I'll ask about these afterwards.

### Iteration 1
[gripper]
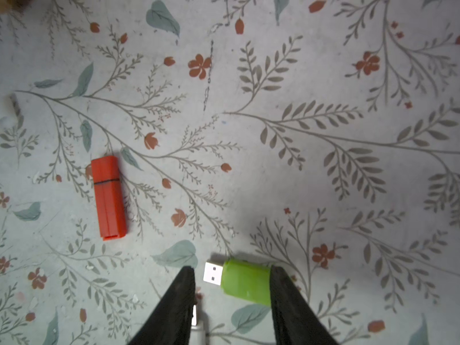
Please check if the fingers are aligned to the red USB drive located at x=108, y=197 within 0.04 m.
no
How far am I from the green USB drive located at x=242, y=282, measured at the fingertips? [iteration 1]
around 0.031 m

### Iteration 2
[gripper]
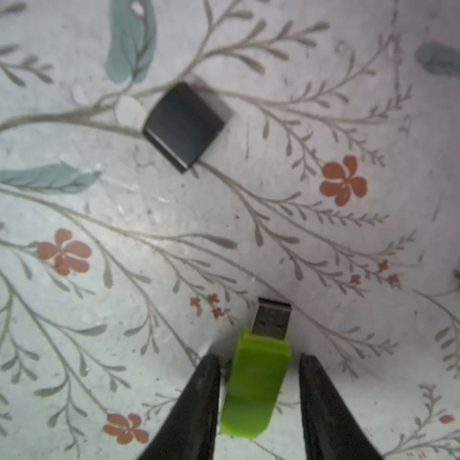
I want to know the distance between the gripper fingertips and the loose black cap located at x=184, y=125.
around 0.082 m
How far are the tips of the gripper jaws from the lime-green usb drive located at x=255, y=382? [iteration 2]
around 0.006 m
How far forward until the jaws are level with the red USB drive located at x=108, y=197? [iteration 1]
around 0.052 m
